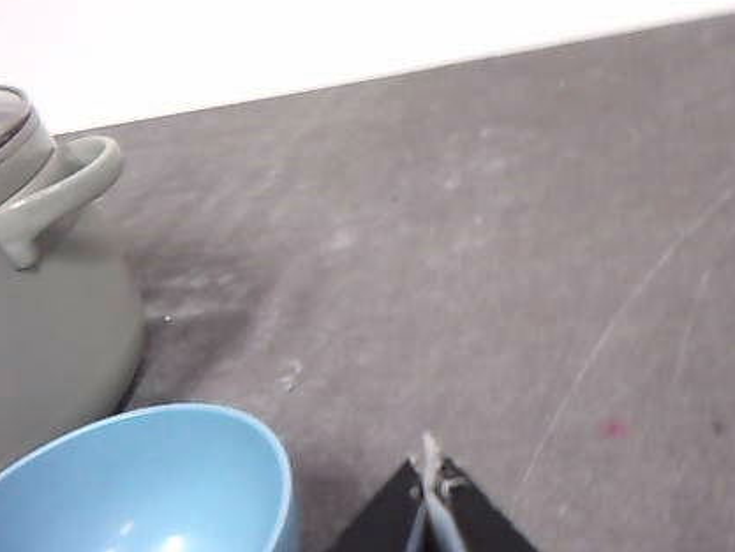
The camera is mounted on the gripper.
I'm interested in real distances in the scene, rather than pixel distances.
What's the straight distance from the spot at (x=89, y=397) over to the spot at (x=527, y=2)?
54.7 cm
What's the straight distance from the spot at (x=298, y=357) over to the spot at (x=628, y=318)?
16.1 cm
What's the straight distance from the spot at (x=730, y=171) over to the spot at (x=164, y=74)?
58.7 cm
Depth estimate for the spot at (x=298, y=357), please.
40.0 cm
What's the depth of the spot at (x=628, y=318) in this frame?
35.2 cm
Check whether the distance from the camera to the spot at (x=730, y=171) is below 20 cm. Return a boolean.
False
